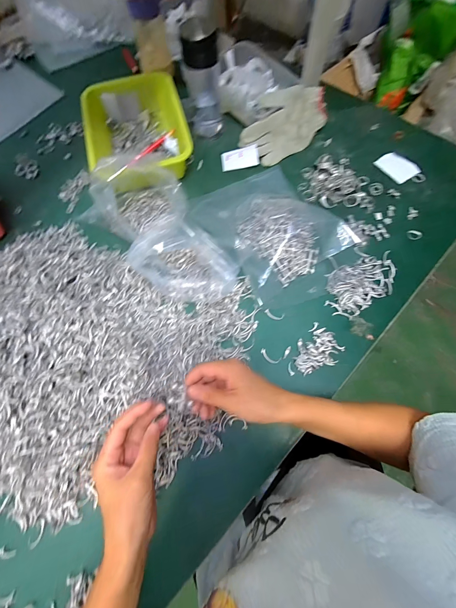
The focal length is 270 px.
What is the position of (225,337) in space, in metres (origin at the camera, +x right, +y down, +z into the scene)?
(-0.004, 0.055, 0.434)

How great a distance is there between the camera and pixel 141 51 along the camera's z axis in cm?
61.4

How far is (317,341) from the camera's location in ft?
1.40

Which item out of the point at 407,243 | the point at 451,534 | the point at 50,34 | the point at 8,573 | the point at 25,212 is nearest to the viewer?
the point at 451,534

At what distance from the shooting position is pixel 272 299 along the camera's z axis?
454 millimetres

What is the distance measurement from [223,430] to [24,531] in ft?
0.96

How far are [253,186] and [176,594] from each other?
629 mm

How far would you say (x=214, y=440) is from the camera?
38.3cm

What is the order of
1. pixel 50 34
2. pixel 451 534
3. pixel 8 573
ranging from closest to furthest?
pixel 451 534 < pixel 8 573 < pixel 50 34

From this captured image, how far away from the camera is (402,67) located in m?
1.12

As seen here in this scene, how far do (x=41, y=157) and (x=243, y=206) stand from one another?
46.7cm

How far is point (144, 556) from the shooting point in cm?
25.2

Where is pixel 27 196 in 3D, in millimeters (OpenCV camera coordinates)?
(-419, -224, 556)

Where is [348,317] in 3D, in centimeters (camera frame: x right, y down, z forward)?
(20.0, 2.2, 44.0)

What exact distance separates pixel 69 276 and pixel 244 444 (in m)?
0.37

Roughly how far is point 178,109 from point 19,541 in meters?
0.75

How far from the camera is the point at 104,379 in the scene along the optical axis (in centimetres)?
39.1

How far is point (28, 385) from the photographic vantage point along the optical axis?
1.236ft

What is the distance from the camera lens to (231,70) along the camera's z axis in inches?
23.93

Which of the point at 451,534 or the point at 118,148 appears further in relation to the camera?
the point at 118,148

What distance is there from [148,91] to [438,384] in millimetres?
1394

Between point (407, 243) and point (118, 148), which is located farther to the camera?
point (118, 148)

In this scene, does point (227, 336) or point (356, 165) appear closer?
point (227, 336)
